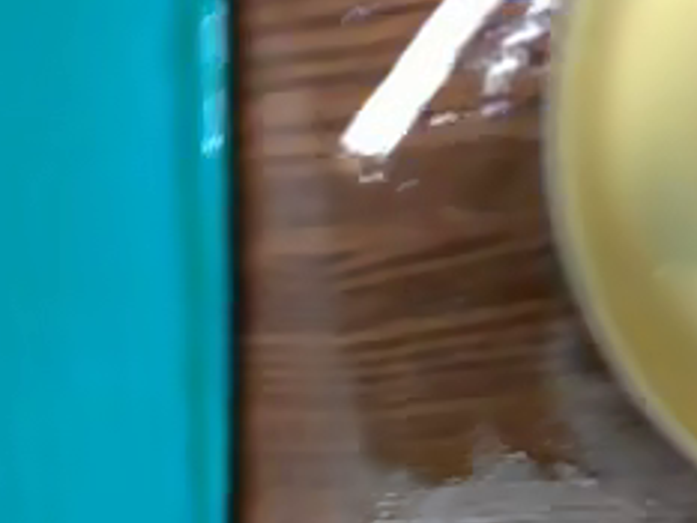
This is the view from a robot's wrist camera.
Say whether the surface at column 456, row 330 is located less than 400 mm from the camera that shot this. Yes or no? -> yes
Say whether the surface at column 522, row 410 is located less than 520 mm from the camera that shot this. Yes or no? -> yes
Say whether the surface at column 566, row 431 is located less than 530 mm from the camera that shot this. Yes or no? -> yes
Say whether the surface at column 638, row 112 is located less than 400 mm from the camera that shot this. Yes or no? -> yes
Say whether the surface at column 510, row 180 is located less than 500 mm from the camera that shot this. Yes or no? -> yes
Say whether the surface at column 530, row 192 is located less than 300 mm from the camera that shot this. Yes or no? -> yes
